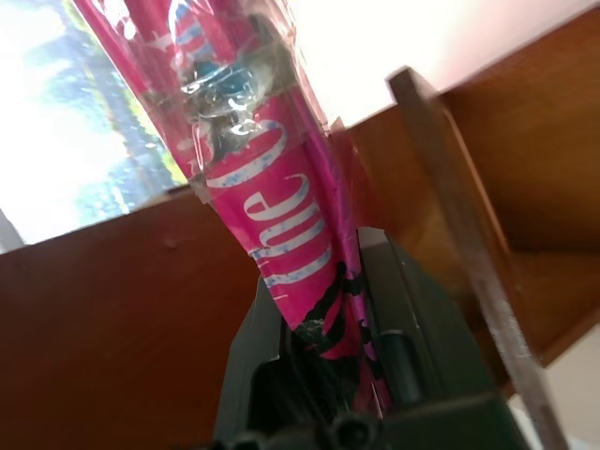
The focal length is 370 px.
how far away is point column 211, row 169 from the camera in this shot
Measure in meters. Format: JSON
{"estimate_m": 0.06}

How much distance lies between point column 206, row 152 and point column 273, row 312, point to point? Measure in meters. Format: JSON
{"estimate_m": 0.03}

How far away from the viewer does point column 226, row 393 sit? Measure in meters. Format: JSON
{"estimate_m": 0.06}

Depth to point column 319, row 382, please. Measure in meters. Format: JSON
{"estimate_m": 0.07}

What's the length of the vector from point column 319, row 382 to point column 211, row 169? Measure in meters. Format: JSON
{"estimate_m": 0.04}

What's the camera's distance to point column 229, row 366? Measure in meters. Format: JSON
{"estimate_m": 0.07}

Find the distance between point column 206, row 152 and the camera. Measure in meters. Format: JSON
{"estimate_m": 0.06}

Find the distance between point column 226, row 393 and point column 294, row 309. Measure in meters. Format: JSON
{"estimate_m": 0.02}

